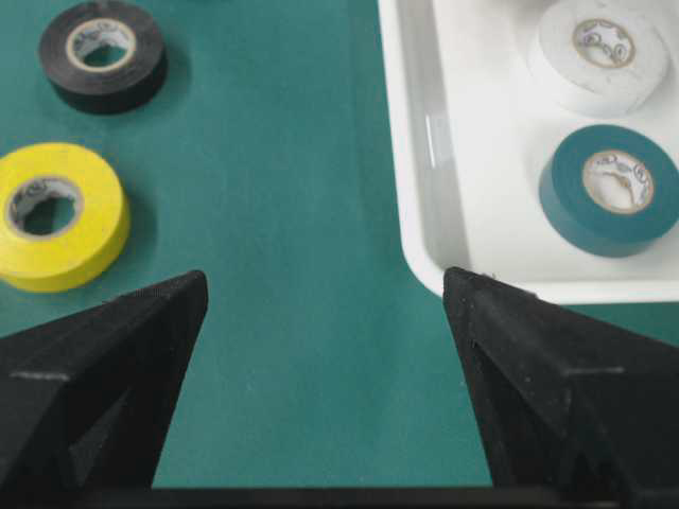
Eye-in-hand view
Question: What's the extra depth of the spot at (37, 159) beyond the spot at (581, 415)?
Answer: Approx. 25.1 centimetres

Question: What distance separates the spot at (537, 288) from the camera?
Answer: Approx. 30.2 centimetres

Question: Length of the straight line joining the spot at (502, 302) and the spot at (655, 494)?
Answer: Approx. 5.0 centimetres

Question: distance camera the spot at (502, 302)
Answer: Approx. 12.2 centimetres

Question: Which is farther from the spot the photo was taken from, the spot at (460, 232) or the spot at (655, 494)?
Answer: The spot at (460, 232)

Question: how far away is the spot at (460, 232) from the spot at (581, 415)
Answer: Approx. 27.5 centimetres

